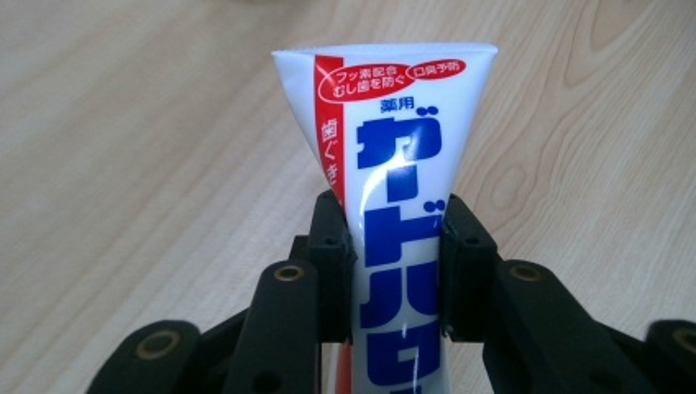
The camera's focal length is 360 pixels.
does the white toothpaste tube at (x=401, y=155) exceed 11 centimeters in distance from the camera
No
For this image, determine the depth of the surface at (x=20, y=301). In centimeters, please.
14.9 centimeters, roughly.
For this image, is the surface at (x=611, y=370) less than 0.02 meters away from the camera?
No
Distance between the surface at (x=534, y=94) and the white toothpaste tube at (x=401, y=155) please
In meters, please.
It's about 0.134 meters.
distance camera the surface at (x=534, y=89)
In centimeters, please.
About 18.0 centimeters from the camera.
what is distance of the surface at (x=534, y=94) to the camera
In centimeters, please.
Looks like 18.0 centimeters.
